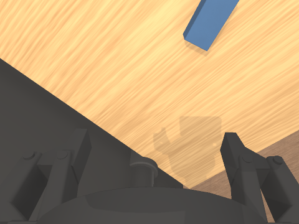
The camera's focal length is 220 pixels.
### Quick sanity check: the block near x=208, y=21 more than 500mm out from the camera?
no

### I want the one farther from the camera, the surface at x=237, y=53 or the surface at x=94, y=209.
the surface at x=237, y=53

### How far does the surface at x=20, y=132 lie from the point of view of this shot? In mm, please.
403mm

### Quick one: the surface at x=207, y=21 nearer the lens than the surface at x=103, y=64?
yes

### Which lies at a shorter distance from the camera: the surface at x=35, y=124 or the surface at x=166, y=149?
the surface at x=35, y=124

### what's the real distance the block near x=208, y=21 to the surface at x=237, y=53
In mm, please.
101mm

